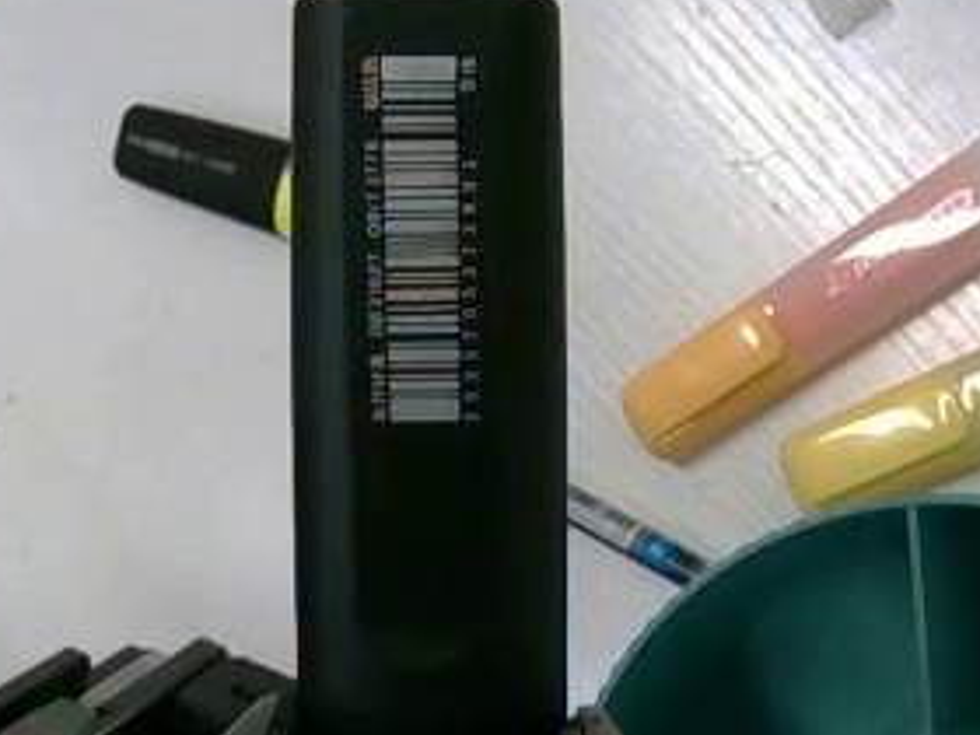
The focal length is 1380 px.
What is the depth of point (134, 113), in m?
0.428
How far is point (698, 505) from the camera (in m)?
0.354
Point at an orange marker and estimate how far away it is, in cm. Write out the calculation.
Pixel: (848, 285)
Endpoints: (822, 247), (881, 334)
Size in pixels = sqrt((881 - 822)^2 + (334 - 247)^2) = 105 px
True size ≈ 2.5 cm
Depth = focal length * true size / size in pixels = 1380 * 2.5 / 105 = 32.9 cm
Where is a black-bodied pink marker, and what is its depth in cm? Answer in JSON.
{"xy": [428, 428], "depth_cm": 12.8}
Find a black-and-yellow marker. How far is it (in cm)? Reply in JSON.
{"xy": [204, 169], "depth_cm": 41.1}
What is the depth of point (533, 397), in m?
0.130
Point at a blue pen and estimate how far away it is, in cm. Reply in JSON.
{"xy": [628, 533], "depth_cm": 35.6}
